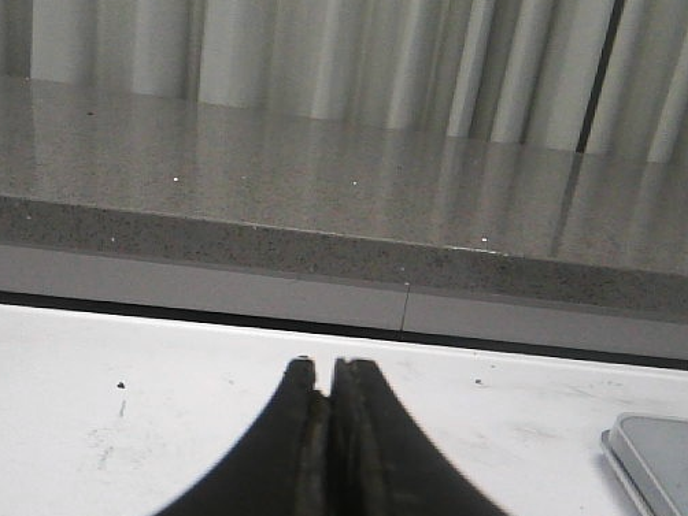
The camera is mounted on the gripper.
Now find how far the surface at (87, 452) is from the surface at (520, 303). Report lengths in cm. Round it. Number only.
38
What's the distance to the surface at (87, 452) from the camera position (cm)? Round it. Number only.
41
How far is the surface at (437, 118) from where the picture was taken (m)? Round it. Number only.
1.20
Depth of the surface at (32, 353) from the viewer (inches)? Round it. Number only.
20
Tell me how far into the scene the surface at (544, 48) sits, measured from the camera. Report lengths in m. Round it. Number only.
1.17
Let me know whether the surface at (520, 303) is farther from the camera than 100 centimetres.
no
